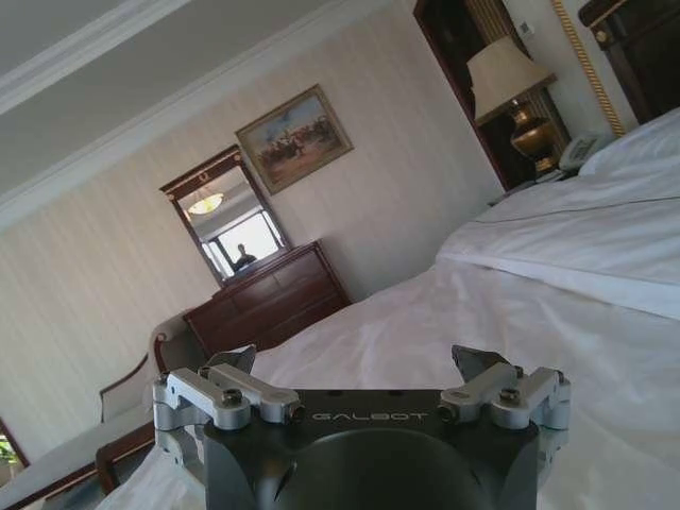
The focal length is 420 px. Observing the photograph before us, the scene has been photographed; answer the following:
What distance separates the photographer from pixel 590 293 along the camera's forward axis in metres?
0.66

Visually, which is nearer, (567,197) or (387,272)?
(567,197)

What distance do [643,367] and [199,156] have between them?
3.52 metres

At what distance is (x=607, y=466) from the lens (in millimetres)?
362

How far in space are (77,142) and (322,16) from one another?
2.20 m

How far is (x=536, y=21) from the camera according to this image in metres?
2.05

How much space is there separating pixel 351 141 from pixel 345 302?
4.427 ft

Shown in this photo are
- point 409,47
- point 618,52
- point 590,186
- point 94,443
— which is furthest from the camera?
point 409,47

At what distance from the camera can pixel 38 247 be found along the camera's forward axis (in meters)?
3.56

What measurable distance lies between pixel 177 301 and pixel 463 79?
9.804 ft

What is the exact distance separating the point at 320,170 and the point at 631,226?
3.00m

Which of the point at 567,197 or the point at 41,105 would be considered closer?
the point at 567,197

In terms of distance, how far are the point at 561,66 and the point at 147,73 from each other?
2595 mm

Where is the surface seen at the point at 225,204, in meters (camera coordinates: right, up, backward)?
(-0.918, 0.454, -3.486)

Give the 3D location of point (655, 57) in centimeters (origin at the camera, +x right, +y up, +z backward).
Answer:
(117.0, 73.7, -151.4)

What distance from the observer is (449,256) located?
145.6 centimetres

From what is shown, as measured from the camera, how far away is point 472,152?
345.2 centimetres

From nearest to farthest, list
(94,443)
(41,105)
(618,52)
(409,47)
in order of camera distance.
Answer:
(618,52)
(41,105)
(94,443)
(409,47)

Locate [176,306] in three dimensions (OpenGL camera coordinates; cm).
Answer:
(-136.9, -41.3, -359.0)

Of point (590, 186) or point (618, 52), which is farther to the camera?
point (618, 52)

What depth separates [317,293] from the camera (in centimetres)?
309.4

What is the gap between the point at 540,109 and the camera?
2.19 m

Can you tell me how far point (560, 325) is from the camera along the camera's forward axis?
0.62 m
